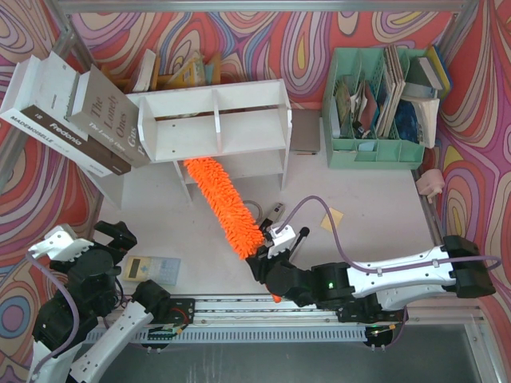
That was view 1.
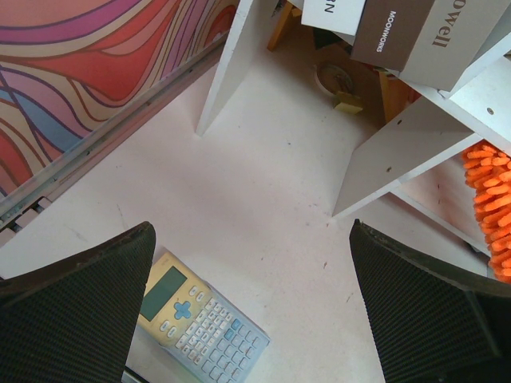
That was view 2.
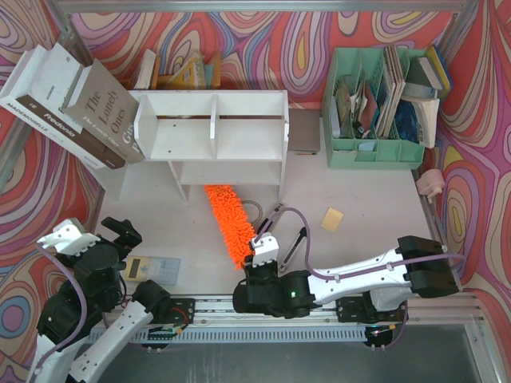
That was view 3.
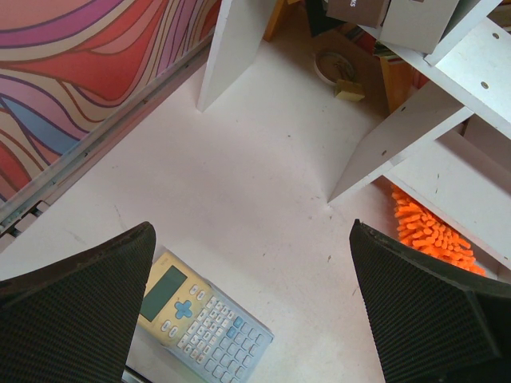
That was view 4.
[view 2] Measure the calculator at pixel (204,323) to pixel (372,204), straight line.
Approximately 339 millimetres
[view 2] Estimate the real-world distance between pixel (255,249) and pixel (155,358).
Approximately 171 millimetres
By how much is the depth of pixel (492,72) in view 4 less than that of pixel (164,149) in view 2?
141 millimetres
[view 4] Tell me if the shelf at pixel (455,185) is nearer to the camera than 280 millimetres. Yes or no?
No
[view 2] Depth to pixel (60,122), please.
Approximately 380 millimetres
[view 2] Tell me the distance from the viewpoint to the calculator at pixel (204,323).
Approximately 343 millimetres
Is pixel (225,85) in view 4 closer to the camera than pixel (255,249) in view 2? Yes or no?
No
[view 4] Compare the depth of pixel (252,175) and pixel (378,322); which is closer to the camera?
Pixel (378,322)
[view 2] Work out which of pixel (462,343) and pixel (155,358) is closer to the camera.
Pixel (462,343)
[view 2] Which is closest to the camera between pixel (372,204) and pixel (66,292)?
Pixel (66,292)
